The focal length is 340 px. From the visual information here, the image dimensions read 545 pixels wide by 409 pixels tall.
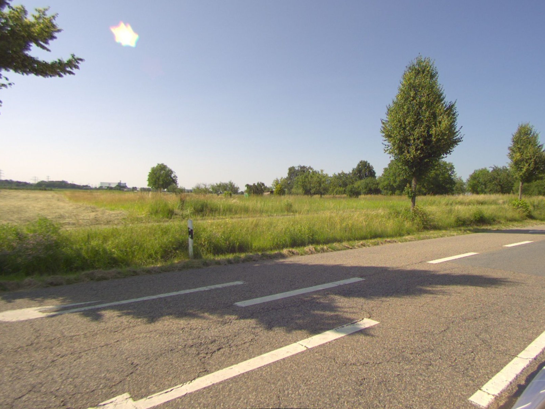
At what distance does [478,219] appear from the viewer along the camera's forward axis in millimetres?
25136

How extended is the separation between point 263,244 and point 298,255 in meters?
2.01

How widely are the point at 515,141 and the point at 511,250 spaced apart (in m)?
25.8

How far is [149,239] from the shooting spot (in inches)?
401

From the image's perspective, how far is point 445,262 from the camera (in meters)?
8.68

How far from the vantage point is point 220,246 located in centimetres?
1107

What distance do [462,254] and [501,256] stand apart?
1104 millimetres

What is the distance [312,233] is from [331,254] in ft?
11.7

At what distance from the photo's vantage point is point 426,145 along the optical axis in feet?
60.4

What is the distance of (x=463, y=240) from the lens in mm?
14362

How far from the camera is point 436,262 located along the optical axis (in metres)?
8.74

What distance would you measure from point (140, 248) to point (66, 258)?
192 cm

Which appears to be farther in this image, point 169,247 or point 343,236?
point 343,236

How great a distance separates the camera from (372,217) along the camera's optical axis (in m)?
18.4

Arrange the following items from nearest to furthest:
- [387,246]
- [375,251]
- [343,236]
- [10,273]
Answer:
[10,273], [375,251], [387,246], [343,236]

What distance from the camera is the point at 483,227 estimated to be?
21071mm

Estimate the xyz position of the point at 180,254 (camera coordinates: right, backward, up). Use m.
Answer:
(-2.36, -8.72, -1.23)

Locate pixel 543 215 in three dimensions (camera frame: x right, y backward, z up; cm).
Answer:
(2656, -3240, -106)

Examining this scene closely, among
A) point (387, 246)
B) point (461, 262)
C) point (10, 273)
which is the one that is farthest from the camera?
point (387, 246)

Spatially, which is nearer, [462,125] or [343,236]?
[343,236]

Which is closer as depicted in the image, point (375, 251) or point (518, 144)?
point (375, 251)

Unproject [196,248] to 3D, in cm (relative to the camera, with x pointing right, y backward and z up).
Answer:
(-196, -885, -110)

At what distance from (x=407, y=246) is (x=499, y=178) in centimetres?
7217
